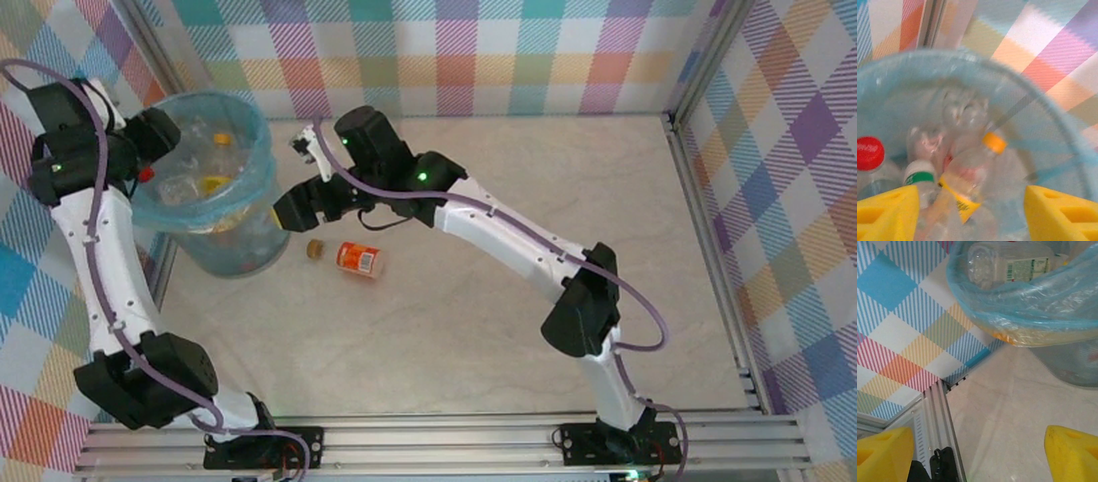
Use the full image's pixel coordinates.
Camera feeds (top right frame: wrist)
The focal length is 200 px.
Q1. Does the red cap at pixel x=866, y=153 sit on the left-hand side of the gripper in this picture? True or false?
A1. true

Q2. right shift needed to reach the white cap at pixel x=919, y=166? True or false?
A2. false

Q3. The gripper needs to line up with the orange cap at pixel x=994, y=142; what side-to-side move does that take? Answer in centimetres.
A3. 3.0 centimeters to the right

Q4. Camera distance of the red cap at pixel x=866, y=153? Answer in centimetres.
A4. 17.7 centimeters

